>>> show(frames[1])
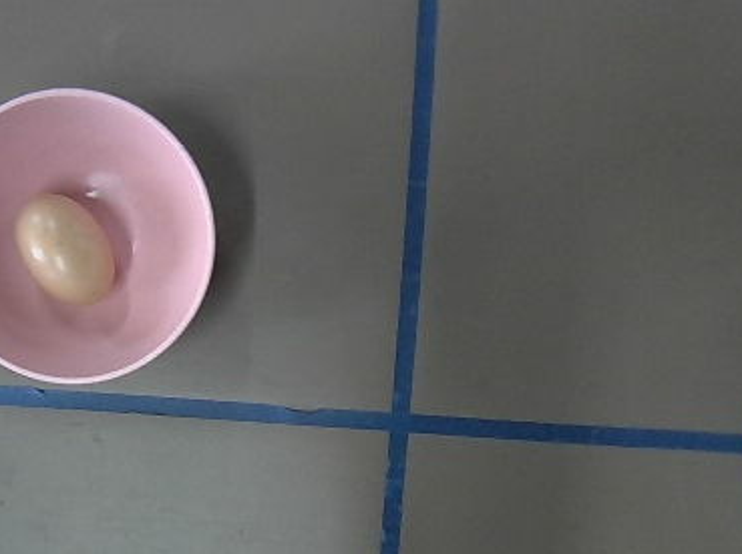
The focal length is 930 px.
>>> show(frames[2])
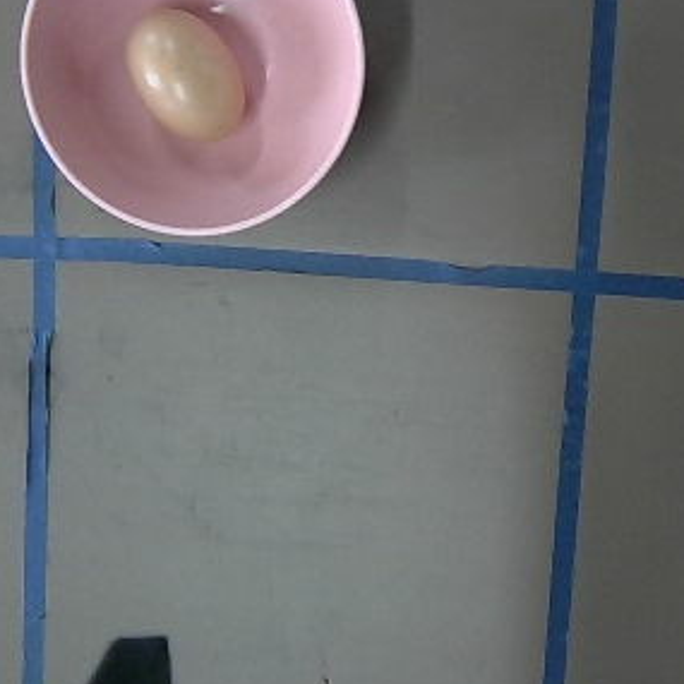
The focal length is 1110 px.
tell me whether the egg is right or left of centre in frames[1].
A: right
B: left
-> B
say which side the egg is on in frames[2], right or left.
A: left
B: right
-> A
